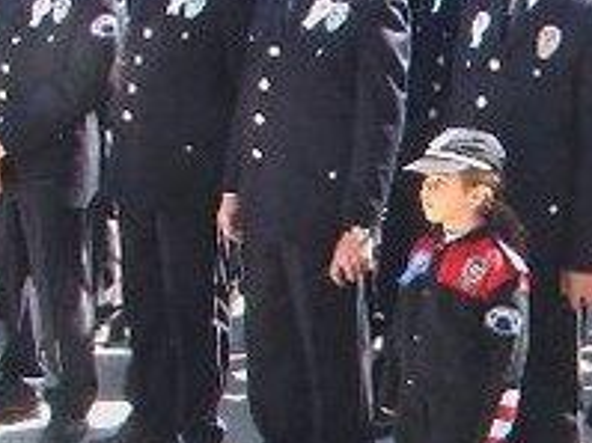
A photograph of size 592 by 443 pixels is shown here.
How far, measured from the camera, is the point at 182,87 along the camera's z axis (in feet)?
24.8

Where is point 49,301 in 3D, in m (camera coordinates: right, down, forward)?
(-0.88, 0.29, 8.05)

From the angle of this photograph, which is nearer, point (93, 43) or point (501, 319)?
point (501, 319)

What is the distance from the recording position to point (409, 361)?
20.8 ft

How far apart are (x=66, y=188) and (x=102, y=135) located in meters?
0.29

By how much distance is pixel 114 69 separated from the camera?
7.86m

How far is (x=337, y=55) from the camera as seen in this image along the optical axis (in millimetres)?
6921

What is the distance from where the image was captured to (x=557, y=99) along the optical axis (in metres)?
6.38

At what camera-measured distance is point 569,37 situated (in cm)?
634

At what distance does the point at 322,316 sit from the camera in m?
7.08

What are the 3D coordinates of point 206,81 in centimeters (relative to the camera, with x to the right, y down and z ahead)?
(-30, -47, 757)

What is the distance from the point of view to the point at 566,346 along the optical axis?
21.7 feet

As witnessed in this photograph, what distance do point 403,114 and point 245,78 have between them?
0.63 metres

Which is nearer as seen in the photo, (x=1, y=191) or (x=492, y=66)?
(x=492, y=66)

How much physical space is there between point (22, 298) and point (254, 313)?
1.42m

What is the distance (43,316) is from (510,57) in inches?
95.1

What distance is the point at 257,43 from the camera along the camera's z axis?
718 centimetres

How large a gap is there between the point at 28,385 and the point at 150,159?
1.35 m

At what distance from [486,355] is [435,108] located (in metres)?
1.53

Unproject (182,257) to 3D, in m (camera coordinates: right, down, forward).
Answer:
(-0.39, 0.12, 7.71)
